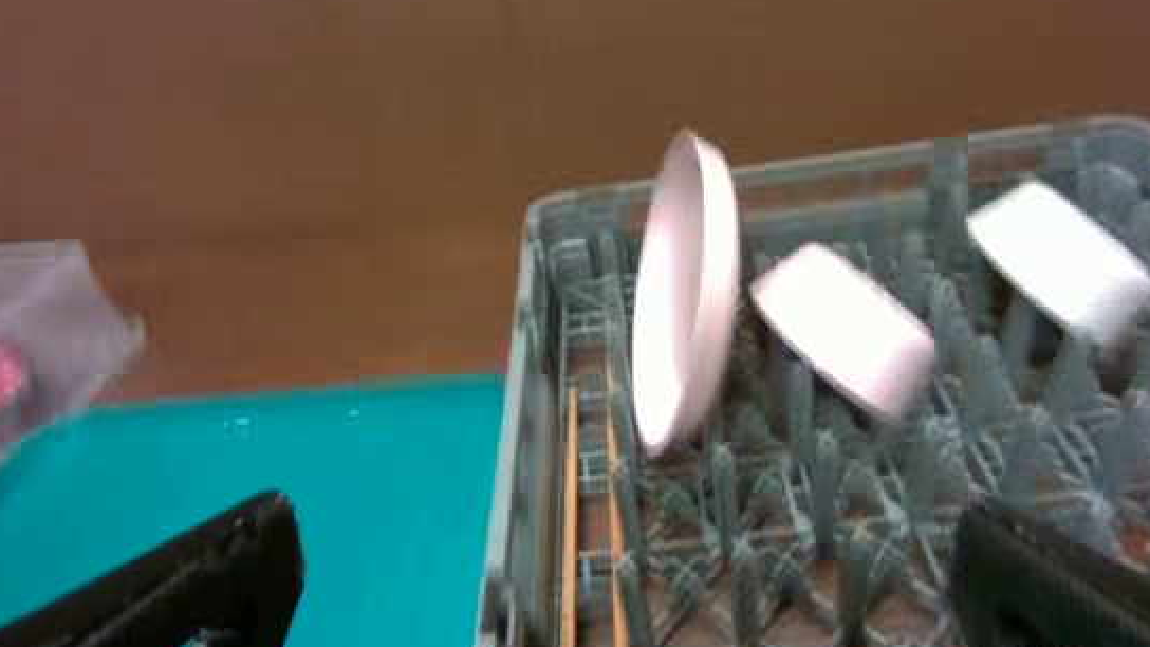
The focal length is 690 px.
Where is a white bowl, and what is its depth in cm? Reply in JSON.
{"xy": [669, 352], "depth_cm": 44.1}
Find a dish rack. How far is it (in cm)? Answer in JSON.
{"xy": [1083, 432], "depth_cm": 41.3}
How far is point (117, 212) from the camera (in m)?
0.773
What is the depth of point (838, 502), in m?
0.403
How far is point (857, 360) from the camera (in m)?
0.370
